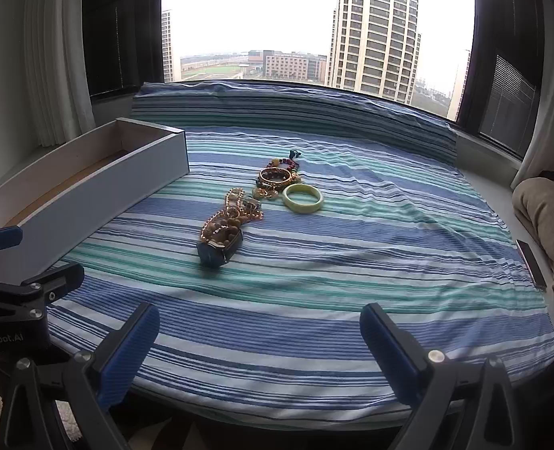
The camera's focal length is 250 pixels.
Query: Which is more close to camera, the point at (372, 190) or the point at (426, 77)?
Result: It's the point at (372, 190).
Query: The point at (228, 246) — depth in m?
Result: Depth: 0.324 metres.
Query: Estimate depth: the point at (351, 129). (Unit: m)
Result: Roughly 0.730 metres from the viewpoint.
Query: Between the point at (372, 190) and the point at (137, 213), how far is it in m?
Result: Around 0.476 metres, point to point.
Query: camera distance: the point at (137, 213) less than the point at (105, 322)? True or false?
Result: false
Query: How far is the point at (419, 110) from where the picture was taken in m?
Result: Close to 0.763 metres.
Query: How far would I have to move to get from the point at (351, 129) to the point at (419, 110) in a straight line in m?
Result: The distance is about 0.343 metres.
